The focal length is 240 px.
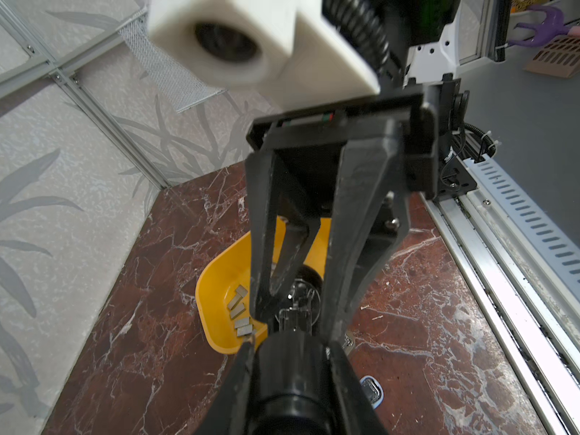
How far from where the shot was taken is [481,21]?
57.0cm

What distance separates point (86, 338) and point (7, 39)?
2.106 ft

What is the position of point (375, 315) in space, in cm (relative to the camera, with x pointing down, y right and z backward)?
(12.7, 12.0, -33.8)

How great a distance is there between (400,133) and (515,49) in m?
0.770

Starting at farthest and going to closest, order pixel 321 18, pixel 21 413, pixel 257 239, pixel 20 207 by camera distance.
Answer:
pixel 20 207 → pixel 21 413 → pixel 257 239 → pixel 321 18

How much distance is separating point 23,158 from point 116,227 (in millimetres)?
232

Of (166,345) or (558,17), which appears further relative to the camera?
(558,17)

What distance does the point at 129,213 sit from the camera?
0.743m

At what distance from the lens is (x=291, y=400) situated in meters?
0.070

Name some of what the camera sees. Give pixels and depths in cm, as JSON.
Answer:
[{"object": "staples", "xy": [237, 312], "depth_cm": 41.5}, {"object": "yellow tray", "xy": [214, 282], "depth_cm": 42.9}, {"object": "black stapler", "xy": [289, 369], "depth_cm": 7.6}]

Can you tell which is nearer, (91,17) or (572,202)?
(572,202)

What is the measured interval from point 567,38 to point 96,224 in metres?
1.152

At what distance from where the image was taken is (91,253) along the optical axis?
61.3cm

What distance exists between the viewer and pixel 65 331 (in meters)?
0.521

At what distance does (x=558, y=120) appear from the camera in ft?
1.366

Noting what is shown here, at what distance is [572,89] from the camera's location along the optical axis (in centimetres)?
44.4

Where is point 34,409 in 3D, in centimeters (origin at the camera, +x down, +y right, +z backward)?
(32.5, -46.2, -45.2)

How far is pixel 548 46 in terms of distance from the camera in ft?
1.677
